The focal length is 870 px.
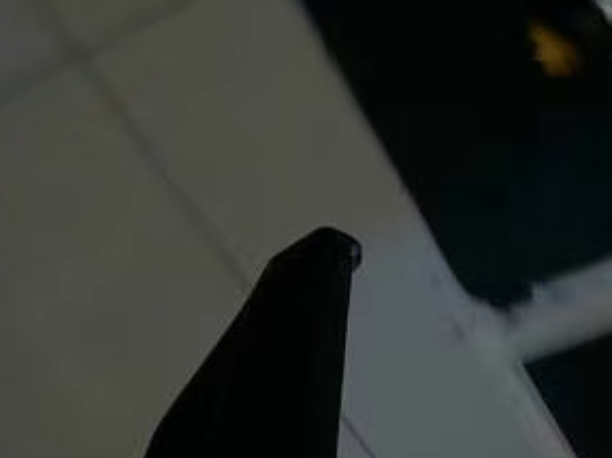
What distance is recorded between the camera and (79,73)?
807mm

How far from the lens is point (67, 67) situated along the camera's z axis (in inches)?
31.86

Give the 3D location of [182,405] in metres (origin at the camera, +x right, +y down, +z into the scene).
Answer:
(-0.011, 0.016, 0.083)

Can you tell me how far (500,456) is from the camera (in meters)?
0.910

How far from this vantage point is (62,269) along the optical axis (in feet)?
2.869

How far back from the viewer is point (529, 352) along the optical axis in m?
0.816

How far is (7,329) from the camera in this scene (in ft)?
2.992

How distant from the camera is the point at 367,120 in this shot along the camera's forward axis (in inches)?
28.22

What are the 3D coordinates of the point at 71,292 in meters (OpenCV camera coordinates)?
(-0.219, 0.058, 0.884)

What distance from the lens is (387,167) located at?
73.8 centimetres

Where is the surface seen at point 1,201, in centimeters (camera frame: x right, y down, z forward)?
(-28.0, -2.8, 86.6)

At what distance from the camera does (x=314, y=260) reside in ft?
0.327
